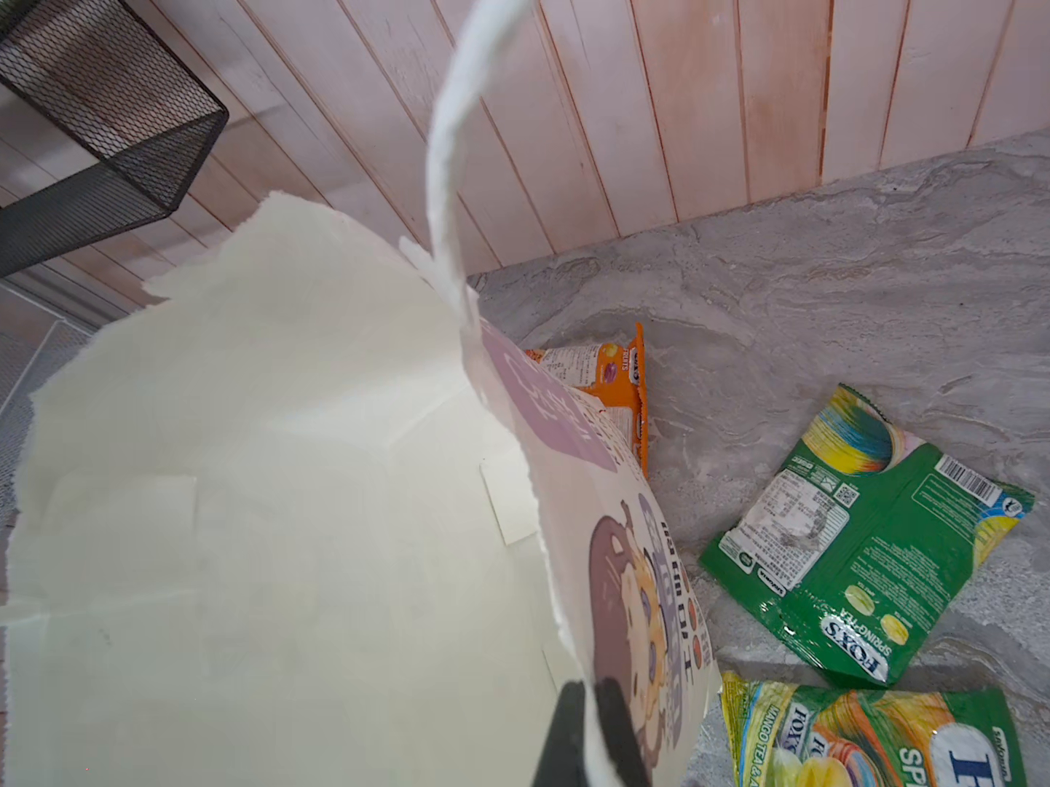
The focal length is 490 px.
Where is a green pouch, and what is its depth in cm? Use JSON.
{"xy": [871, 526], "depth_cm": 32.5}
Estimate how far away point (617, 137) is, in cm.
45.2
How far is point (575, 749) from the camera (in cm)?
7.5
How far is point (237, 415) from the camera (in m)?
0.198
